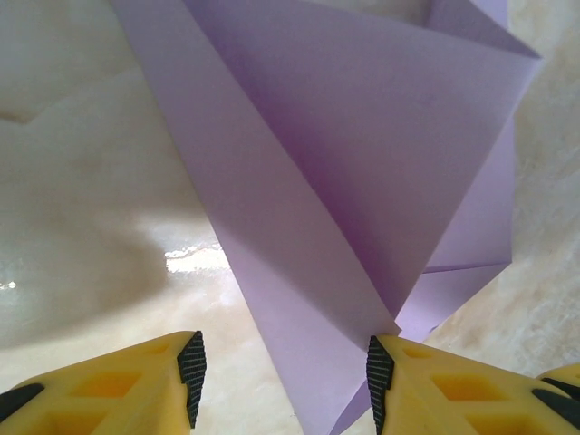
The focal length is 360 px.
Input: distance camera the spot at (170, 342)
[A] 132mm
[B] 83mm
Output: [B]
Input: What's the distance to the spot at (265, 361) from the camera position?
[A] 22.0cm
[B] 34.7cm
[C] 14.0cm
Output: [C]
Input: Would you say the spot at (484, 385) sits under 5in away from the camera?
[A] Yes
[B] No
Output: [A]
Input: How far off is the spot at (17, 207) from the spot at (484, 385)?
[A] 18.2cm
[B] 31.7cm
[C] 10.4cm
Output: [C]
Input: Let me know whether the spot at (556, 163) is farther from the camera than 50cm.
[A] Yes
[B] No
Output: [B]
